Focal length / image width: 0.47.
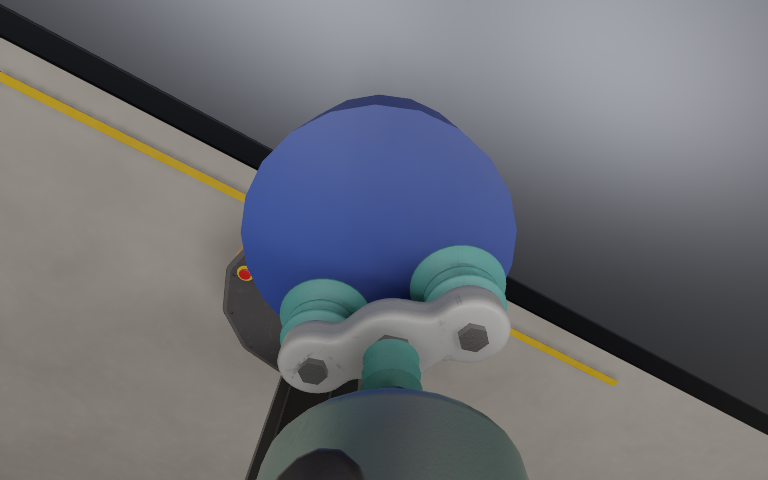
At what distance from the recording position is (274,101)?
0.914 feet

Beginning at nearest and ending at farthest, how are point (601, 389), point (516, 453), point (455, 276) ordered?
1. point (516, 453)
2. point (455, 276)
3. point (601, 389)

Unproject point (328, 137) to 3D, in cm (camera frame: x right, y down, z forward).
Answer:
(-1.6, -3.0, 11.0)

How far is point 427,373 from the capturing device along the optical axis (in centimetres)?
154.1

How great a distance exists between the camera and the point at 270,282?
0.426ft

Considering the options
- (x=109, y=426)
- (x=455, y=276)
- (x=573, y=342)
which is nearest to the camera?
(x=455, y=276)

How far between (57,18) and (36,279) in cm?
155.0

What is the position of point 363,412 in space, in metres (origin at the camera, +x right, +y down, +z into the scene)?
(-0.003, 0.028, 0.061)

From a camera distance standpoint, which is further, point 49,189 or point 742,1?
point 49,189

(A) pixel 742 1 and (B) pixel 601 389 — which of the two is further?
(B) pixel 601 389

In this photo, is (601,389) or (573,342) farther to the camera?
(601,389)

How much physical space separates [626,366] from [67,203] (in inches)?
84.03

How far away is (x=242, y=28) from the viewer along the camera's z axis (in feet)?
0.85

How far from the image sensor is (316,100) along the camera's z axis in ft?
0.91

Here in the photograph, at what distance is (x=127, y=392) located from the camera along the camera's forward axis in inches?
63.02

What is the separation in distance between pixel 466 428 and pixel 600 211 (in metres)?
0.31

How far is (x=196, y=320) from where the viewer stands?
1.44m

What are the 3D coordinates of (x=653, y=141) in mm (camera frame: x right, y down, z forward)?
(206, -75, 288)

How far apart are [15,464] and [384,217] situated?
267.3 cm

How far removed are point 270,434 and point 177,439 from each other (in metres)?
1.24

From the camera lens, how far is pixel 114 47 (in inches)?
10.41

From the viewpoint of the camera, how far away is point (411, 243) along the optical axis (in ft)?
0.40

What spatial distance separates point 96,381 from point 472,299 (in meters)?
2.00
